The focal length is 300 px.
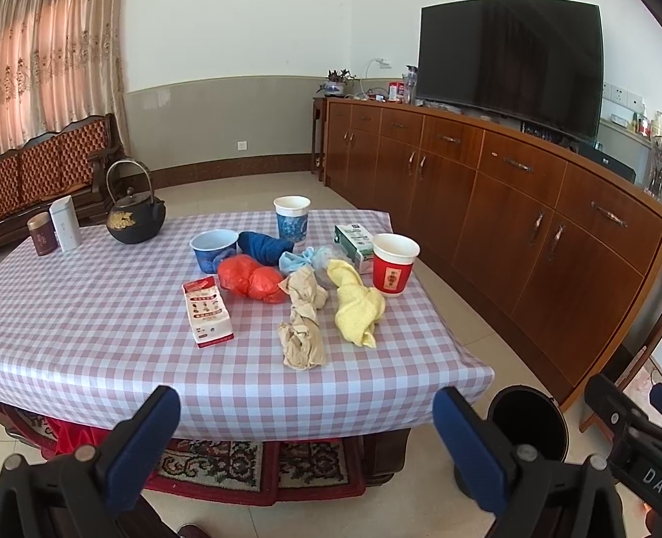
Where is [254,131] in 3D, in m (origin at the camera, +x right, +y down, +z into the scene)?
(-0.674, -1.284, 2.512)

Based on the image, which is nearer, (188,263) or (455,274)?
(188,263)

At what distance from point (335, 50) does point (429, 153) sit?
6.369ft

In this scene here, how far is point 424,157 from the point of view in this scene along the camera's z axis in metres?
1.333

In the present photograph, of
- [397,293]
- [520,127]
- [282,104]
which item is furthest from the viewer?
[282,104]

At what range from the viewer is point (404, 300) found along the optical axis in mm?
453

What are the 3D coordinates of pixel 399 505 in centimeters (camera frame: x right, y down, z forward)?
(17.7, 54.0, 52.9)

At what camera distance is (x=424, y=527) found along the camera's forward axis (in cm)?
47.5

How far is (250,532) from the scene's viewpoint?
17.46 inches

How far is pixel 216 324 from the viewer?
0.337 meters

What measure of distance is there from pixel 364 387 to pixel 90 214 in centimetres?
225.4

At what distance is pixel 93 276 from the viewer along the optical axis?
45.7 cm

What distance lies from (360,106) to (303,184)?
942mm

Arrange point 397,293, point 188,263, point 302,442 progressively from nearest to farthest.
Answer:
point 397,293 < point 188,263 < point 302,442

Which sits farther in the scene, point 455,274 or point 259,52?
point 259,52

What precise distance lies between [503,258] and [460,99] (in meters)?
0.922

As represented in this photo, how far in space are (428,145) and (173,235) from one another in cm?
116.9

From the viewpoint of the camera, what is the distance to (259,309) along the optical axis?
414 millimetres

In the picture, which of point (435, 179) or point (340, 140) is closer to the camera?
point (435, 179)

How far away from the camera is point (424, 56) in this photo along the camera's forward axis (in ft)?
4.769

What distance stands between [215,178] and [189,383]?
8.757 ft

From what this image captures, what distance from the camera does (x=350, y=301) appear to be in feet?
1.235

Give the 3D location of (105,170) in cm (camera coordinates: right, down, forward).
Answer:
(-173.4, -84.7, 179.2)
